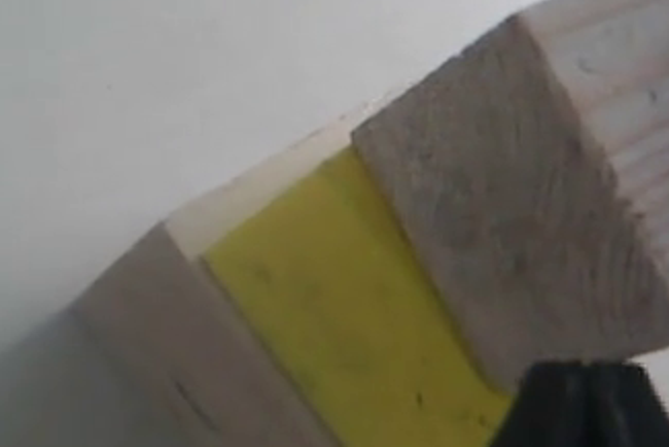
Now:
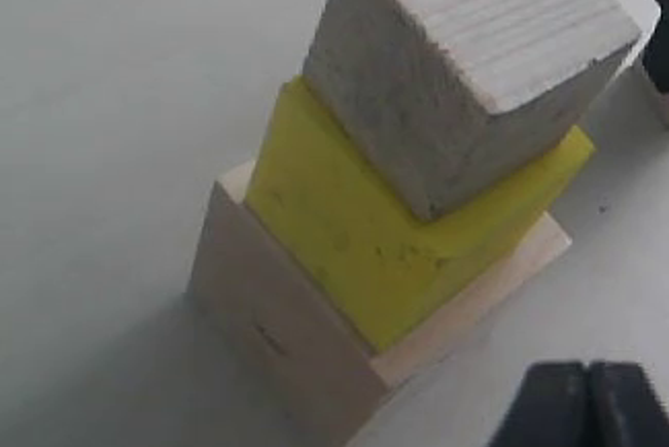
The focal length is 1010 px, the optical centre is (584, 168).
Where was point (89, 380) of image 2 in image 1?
out of view
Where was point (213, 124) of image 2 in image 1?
[115, 68]
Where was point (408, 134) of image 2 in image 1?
[526, 289]
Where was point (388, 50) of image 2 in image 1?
[532, 181]
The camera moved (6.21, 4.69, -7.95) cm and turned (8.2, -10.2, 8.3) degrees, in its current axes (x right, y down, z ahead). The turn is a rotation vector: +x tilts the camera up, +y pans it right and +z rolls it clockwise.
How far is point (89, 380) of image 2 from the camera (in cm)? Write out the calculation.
Same point in image 1: out of view, so can't triangulate
Depth by eye ≈ 32.5 cm
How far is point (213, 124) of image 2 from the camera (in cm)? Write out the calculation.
Same point in image 1: (115, 68)
Lens distortion: small
Corrected for the turn = (115, 68) rotated by (-8.2, 10.2, -8.3) degrees = (320, 266)
Parallax in y = 266 - 124 = 142 px
Pixels from centre = 266 - 168 = 98 px
Depth = (focal length * move down - pixels from centre * move ahead) / parallax = (1010 * 4.69 - 98 * (-7.95)) / 142 = (4736.9 - (-779.1)) / 142 = 5516 / 142 = 38.8 cm
